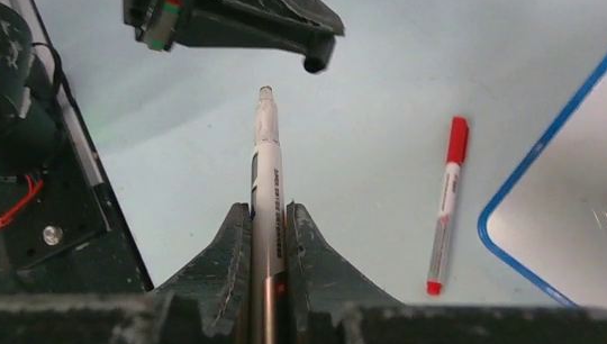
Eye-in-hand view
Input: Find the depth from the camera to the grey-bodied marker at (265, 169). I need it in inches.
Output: I'd say 5.8 inches.
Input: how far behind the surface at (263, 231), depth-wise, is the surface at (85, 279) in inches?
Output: 8.6 inches, approximately.
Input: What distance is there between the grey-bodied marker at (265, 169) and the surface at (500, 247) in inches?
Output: Just about 9.4 inches.
